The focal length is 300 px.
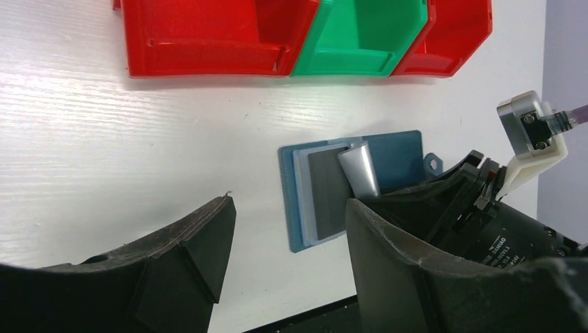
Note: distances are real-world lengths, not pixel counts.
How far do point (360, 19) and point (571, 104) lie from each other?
21.85 inches

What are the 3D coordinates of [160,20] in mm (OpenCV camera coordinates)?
(-101, -110, 220)

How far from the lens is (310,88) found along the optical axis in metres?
0.30

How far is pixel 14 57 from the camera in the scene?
178 mm

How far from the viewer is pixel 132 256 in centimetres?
7.6

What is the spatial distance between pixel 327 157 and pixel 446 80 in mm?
246

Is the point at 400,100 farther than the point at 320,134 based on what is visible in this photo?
Yes

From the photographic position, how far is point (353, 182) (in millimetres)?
310

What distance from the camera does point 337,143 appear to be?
31.5cm

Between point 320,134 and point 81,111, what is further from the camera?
point 320,134

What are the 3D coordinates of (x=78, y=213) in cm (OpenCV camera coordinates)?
(-14.7, 2.9, 19.8)

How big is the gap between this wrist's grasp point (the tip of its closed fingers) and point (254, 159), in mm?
126

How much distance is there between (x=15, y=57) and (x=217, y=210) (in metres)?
0.17

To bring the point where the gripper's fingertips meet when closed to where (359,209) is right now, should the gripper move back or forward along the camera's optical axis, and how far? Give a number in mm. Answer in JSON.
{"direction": "back", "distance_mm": 28}

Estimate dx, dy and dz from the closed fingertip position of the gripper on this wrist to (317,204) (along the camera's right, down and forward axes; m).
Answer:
(0.024, 0.017, 0.150)

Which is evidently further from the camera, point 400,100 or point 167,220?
point 400,100

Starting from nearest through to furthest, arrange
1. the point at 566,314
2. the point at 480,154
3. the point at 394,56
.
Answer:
the point at 566,314 < the point at 480,154 < the point at 394,56

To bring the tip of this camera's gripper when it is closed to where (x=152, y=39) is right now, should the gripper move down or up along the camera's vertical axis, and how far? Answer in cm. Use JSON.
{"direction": "up", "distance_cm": 9.3}

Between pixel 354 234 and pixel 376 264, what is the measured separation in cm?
3.4

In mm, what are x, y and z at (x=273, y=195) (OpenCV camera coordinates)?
(-23, 24, 281)

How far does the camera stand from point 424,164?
38.3 cm

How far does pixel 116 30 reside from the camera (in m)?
0.20

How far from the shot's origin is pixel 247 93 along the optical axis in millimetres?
261

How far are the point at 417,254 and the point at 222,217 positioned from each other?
0.265 ft

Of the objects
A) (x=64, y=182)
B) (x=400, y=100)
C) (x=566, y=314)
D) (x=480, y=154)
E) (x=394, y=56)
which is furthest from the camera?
(x=400, y=100)

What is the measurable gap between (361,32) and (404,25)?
5.3 cm

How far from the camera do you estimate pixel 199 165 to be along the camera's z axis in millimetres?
241
